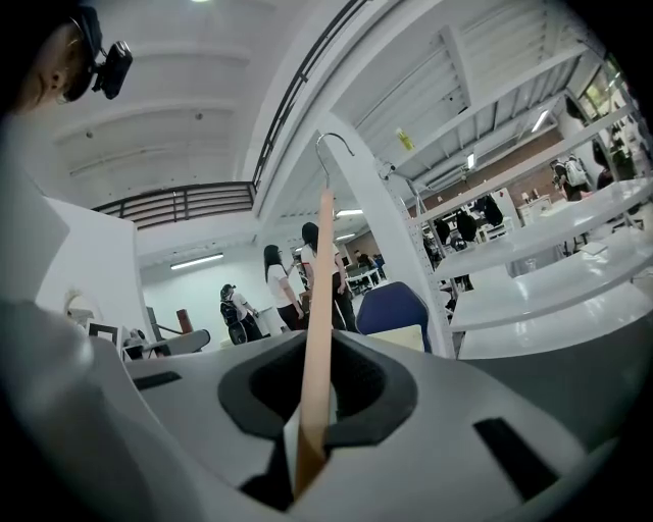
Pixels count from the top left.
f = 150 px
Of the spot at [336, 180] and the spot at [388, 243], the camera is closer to the spot at [388, 243].
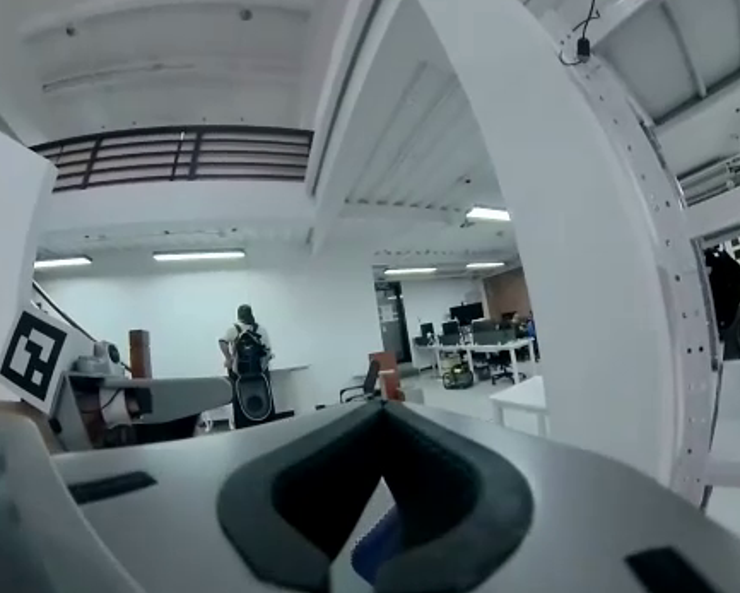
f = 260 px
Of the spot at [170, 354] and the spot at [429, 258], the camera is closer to the spot at [170, 354].
